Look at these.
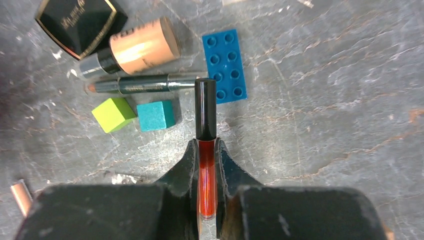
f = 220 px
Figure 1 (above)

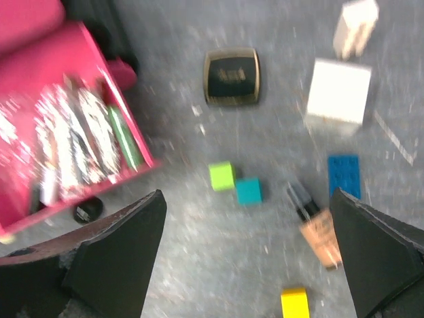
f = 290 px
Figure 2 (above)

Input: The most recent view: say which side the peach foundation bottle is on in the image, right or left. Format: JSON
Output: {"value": "right"}
